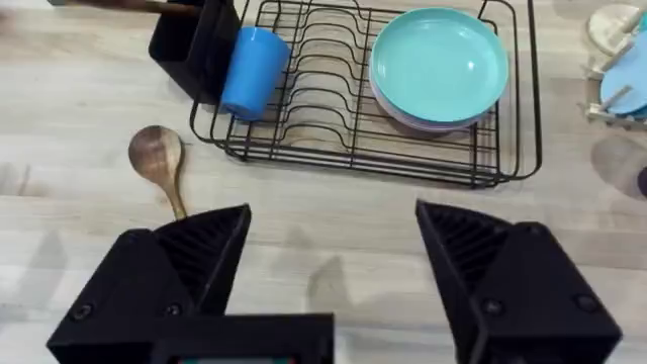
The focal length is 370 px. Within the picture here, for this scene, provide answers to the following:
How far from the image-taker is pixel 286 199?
1.613 ft

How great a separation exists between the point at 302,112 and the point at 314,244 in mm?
189

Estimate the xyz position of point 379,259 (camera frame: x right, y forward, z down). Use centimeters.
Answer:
(6.5, 46.2, 10.3)

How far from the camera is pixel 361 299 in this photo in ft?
1.467

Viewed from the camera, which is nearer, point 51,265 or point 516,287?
point 516,287

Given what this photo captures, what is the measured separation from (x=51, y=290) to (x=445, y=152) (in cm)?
53.9

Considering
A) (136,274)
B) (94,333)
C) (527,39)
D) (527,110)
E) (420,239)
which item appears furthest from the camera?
(527,39)

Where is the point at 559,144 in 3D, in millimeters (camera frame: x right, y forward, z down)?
(317, 506, -45)

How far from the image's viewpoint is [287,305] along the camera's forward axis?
448mm

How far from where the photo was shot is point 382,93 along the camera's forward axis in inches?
18.09

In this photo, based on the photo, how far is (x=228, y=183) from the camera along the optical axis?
1.646 feet

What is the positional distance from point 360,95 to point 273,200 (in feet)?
0.644

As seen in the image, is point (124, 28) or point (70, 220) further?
point (124, 28)

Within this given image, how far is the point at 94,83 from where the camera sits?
0.561m

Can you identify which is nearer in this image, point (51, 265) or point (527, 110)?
point (51, 265)

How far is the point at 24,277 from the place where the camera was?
0.468 metres

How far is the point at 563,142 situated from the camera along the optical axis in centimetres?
50.6

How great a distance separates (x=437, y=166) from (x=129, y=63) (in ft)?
1.594

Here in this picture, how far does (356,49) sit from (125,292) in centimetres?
51.3

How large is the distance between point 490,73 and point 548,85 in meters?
0.125

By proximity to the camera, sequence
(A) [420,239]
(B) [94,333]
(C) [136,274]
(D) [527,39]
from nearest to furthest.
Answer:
(B) [94,333], (C) [136,274], (A) [420,239], (D) [527,39]

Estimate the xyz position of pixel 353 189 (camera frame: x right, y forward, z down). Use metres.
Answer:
(0.034, 0.494, 0.017)

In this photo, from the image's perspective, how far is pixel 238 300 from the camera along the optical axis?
0.452m
